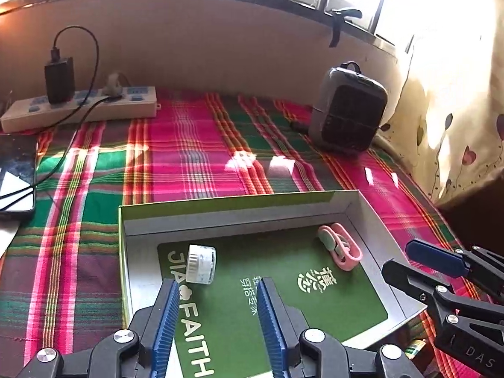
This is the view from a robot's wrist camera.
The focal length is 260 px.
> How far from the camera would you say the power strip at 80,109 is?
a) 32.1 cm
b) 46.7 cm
a)
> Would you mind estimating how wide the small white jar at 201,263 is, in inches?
0.8 in
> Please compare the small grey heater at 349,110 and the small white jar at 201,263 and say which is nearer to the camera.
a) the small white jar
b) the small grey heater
a)
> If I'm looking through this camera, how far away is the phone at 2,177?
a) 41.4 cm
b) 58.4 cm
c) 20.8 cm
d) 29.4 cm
c)
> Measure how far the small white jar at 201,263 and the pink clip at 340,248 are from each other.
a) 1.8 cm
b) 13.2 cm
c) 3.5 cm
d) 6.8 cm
b)
